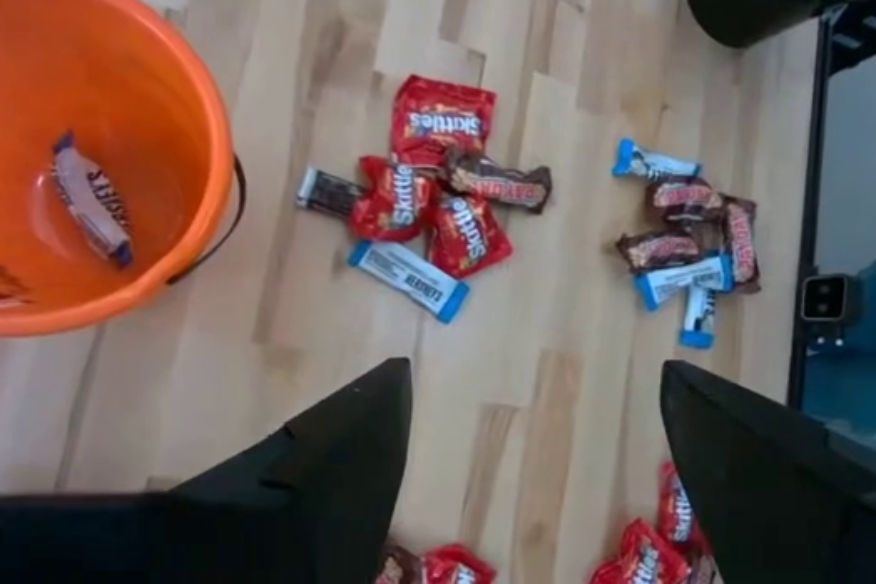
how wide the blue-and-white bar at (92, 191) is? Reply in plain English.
Width-wise, the blue-and-white bar at (92, 191) comes in at 2.8 cm.
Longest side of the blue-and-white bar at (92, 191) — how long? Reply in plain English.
Based on the photo, the length of the blue-and-white bar at (92, 191) is estimated at 7.8 cm.
